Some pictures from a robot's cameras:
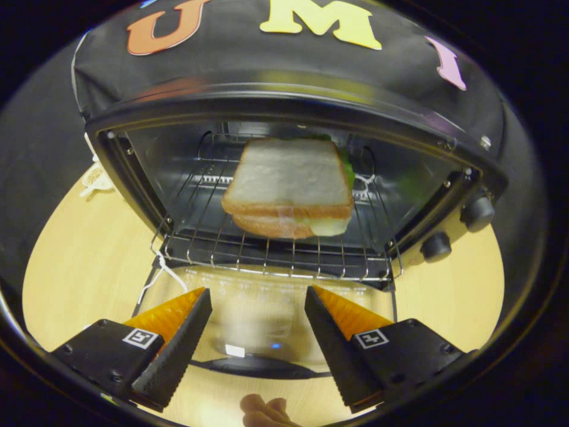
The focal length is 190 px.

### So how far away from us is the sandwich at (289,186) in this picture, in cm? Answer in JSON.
{"value_cm": 14.5}

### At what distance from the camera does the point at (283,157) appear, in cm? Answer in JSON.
{"value_cm": 17.0}

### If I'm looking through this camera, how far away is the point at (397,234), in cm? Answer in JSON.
{"value_cm": 17.0}

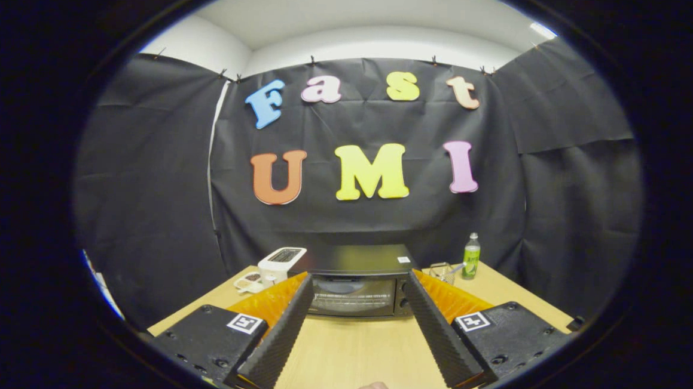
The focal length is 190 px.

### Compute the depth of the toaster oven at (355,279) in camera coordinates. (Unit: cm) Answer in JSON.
{"value_cm": 41.6}

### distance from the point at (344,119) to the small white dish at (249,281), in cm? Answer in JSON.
{"value_cm": 96.6}

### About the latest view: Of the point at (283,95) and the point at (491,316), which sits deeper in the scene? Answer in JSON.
{"value": "point at (283,95)"}

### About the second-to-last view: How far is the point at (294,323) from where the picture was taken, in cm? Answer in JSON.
{"value_cm": 16.4}

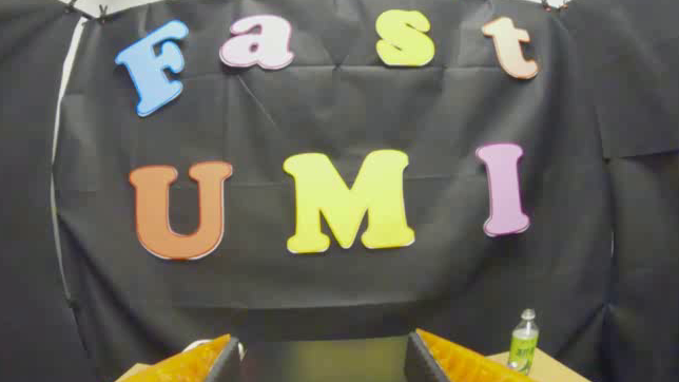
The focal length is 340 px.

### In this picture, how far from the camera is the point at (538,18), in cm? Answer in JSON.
{"value_cm": 96.5}

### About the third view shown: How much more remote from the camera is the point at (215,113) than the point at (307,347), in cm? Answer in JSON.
{"value_cm": 27.2}

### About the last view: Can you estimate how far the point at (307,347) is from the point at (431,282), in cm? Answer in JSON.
{"value_cm": 40.0}

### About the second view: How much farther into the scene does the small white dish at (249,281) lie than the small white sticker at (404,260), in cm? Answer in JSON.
{"value_cm": 10.9}

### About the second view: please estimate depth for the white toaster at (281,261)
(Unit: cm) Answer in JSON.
{"value_cm": 56.1}

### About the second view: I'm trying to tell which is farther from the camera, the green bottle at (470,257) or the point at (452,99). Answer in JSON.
{"value": "point at (452,99)"}

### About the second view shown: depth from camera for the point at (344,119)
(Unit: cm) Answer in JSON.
{"value_cm": 92.5}

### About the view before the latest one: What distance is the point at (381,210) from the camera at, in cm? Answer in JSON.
{"value_cm": 89.5}

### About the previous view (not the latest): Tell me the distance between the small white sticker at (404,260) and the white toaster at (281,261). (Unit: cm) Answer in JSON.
{"value_cm": 38.0}

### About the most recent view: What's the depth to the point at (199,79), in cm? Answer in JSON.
{"value_cm": 89.4}

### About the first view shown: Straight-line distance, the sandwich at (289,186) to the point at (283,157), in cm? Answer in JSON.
{"value_cm": 4.3}

